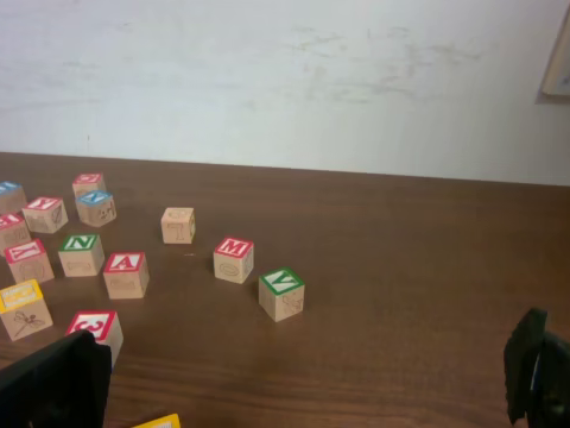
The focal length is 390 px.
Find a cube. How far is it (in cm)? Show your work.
Position in the image: (20, 303)
Edge pixels: (13, 286), (31, 332)
Apparent size = sqrt((31 - 13)^2 + (332 - 286)^2) = 49 px
Actual size: about 4.1 cm
Distance = focal length * actual size / apparent size = 390 * 4.1 / 49 = 32.6 cm
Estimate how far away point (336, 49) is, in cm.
54.8
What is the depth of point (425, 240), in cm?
46.3
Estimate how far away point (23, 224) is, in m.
0.403
